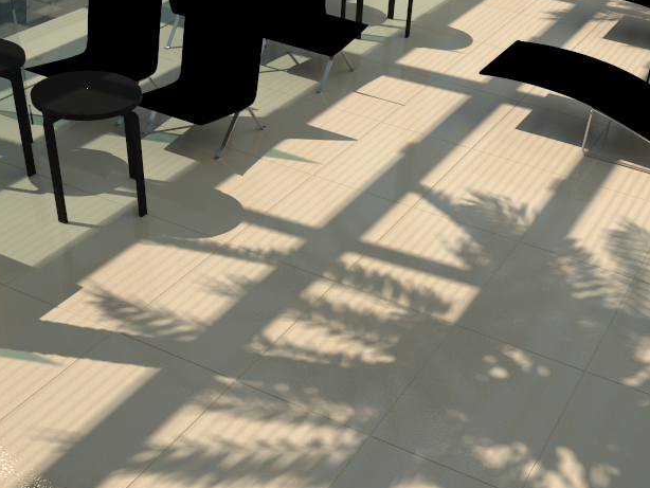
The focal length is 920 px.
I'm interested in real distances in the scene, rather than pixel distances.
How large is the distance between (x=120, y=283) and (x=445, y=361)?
6.70ft

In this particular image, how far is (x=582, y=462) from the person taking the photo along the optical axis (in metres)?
4.58

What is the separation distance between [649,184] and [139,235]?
3904 mm

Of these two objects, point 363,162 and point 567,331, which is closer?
point 567,331

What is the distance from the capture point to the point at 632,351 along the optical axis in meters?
5.38

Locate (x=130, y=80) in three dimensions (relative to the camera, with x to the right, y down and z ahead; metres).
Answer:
(-1.27, -1.05, 6.35)

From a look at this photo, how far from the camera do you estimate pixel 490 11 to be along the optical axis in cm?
1043

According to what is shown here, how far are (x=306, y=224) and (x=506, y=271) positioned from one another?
4.60 feet

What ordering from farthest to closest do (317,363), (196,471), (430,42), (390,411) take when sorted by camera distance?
(430,42)
(317,363)
(390,411)
(196,471)

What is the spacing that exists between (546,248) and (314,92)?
9.41 ft

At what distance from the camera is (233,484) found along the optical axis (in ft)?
14.3

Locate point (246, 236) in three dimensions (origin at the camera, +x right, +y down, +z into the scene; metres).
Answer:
(-0.52, -0.04, 6.26)

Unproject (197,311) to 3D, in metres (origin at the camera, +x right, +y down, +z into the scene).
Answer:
(-0.75, 0.41, 5.52)

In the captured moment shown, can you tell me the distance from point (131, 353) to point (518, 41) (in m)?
4.87

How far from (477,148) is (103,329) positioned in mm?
3579

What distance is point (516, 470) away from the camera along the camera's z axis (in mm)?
4507

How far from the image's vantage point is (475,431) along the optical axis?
4741 millimetres

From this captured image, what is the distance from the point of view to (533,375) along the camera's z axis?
16.9ft

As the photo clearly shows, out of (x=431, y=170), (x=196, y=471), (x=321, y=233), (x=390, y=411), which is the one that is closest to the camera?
(x=196, y=471)

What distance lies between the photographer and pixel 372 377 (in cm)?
508

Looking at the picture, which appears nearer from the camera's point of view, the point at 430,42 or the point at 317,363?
the point at 317,363

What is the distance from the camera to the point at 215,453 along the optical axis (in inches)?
178

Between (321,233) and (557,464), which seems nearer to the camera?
(557,464)
